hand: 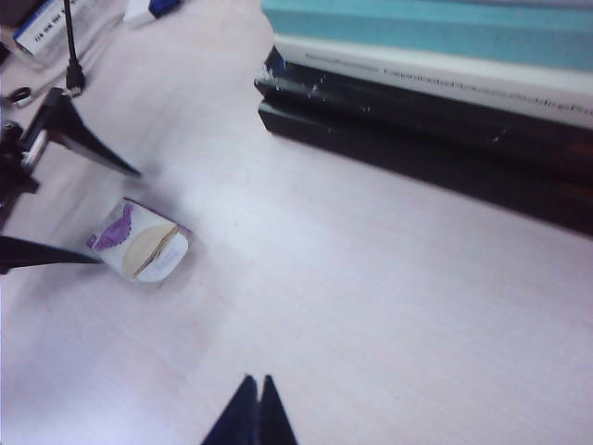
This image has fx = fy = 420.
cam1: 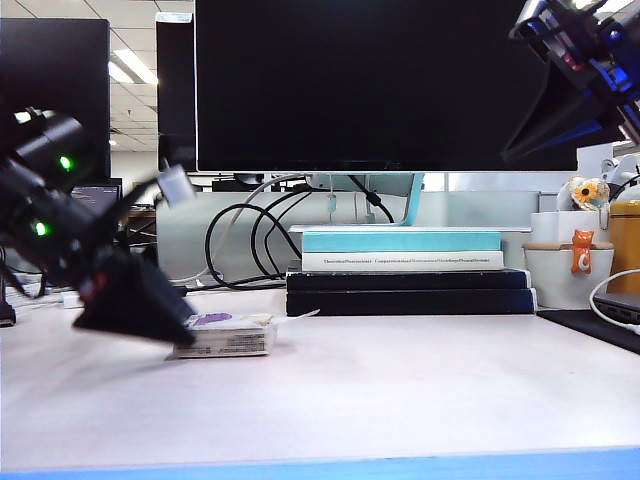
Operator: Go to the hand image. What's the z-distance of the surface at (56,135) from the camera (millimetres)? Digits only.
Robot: 342
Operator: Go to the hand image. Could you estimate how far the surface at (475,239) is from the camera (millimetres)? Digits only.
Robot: 257
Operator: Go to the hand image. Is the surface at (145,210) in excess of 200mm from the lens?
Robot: Yep
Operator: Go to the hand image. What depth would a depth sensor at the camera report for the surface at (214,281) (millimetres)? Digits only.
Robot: 316
